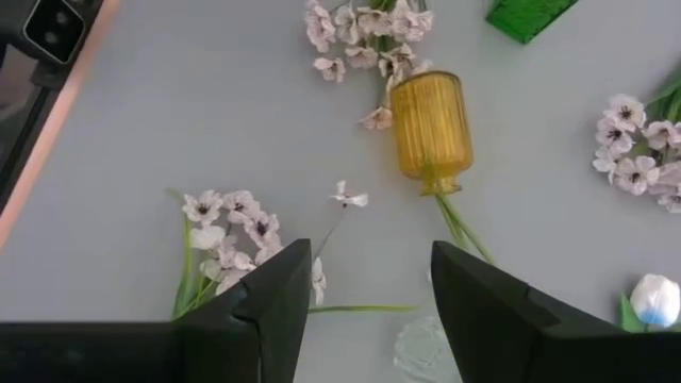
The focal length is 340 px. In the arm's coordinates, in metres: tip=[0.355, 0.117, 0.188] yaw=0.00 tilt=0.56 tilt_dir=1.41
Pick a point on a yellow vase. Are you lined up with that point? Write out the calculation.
Yellow vase: at (427, 99)
Where the gripper would land: (332, 256)
Offset right in the picture ≈ 0.069 m
Offset up in the picture ≈ 0.121 m
Picture right, in the arm's axes = (cos(yaw), sin(yaw)) = (cos(0.00), sin(0.00)) = (1.000, 0.000)
Picture up, in the arm's axes = (-sin(yaw), cos(yaw)) = (0.000, 1.000)
Move = offset right · picture right + offset up · picture up = 0.069 · (1.000, 0.000) + 0.121 · (0.000, 1.000) = (0.069, 0.121) m
Target = tip + move = (0.355, 0.117) + (0.069, 0.121) = (0.424, 0.238) m
Length of the move = √(0.069² + 0.121²) = 0.139 m
Lined up (within 0.02 m)? 0.139 ≥ 0.02, so no
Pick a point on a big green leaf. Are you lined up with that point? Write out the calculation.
Big green leaf: at (630, 319)
Where the gripper would land: (332, 256)
Offset right in the picture ≈ 0.274 m
Offset up in the picture ≈ -0.056 m
Picture right, in the arm's axes = (cos(yaw), sin(yaw)) = (cos(0.00), sin(0.00)) = (1.000, 0.000)
Picture up, in the arm's axes = (-sin(yaw), cos(yaw)) = (0.000, 1.000)
Move = offset right · picture right + offset up · picture up = 0.274 · (1.000, 0.000) + (-0.056) · (0.000, 1.000) = (0.274, -0.056) m
Target = tip + move = (0.355, 0.117) + (0.274, -0.056) = (0.629, 0.061) m
Length of the move = √(0.274² + (-0.056)²) = 0.280 m
Lined up (within 0.02 m)? 0.280 ≥ 0.02, so no
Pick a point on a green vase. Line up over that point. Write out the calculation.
Green vase: at (521, 16)
Where the gripper would land: (332, 256)
Offset right in the picture ≈ 0.176 m
Offset up in the picture ≈ 0.225 m
Picture right, in the arm's axes = (cos(yaw), sin(yaw)) = (cos(0.00), sin(0.00)) = (1.000, 0.000)
Picture up, in the arm's axes = (-sin(yaw), cos(yaw)) = (0.000, 1.000)
Move = offset right · picture right + offset up · picture up = 0.176 · (1.000, 0.000) + 0.225 · (0.000, 1.000) = (0.176, 0.225) m
Target = tip + move = (0.355, 0.117) + (0.176, 0.225) = (0.531, 0.342) m
Length of the move = √(0.176² + 0.225²) = 0.286 m
Already lined up (within 0.02 m)? 0.286 ≥ 0.02, so no
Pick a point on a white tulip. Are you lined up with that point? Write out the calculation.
White tulip: at (655, 296)
Where the gripper would land: (332, 256)
Offset right in the picture ≈ 0.291 m
Offset up in the picture ≈ -0.035 m
Picture right, in the arm's axes = (cos(yaw), sin(yaw)) = (cos(0.00), sin(0.00)) = (1.000, 0.000)
Picture up, in the arm's axes = (-sin(yaw), cos(yaw)) = (0.000, 1.000)
Move = offset right · picture right + offset up · picture up = 0.291 · (1.000, 0.000) + (-0.035) · (0.000, 1.000) = (0.291, -0.035) m
Target = tip + move = (0.355, 0.117) + (0.291, -0.035) = (0.646, 0.082) m
Length of the move = √(0.291² + (-0.035)²) = 0.293 m
Lined up (within 0.02 m)? 0.293 ≥ 0.02, so no
